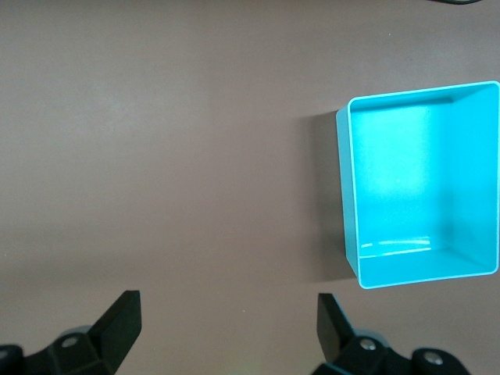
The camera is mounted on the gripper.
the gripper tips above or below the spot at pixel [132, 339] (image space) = above
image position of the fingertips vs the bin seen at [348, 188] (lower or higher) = lower
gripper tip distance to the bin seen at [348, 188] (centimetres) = 44
